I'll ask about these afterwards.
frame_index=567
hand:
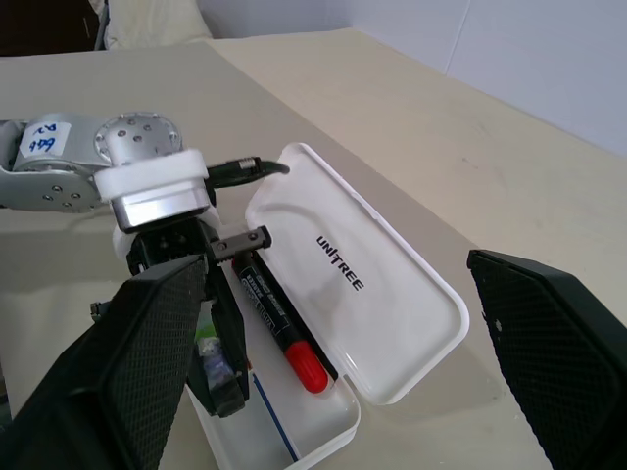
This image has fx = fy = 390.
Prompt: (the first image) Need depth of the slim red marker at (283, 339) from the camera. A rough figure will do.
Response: Roughly 11 inches

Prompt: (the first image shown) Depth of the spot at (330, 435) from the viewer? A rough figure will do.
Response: Roughly 9 inches

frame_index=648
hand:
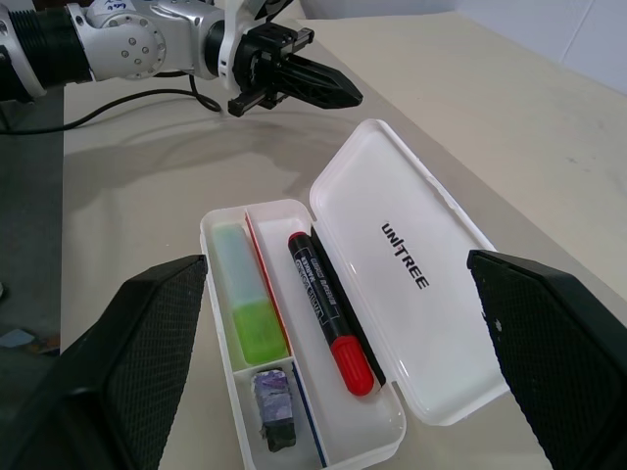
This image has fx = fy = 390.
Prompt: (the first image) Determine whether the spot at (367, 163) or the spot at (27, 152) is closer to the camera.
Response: The spot at (27, 152)

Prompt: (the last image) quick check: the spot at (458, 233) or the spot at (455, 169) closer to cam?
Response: The spot at (458, 233)

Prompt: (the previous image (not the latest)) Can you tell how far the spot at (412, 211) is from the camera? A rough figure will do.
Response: Roughly 17 inches

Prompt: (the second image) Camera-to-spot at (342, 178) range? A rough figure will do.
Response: Roughly 12 inches

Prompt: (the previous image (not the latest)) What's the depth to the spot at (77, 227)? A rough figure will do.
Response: Roughly 13 inches

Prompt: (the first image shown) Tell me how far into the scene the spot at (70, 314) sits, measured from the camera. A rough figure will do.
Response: Roughly 11 inches

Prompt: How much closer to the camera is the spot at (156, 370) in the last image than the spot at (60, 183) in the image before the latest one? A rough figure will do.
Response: 7 inches

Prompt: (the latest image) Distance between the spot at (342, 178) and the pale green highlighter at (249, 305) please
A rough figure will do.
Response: Roughly 5 inches

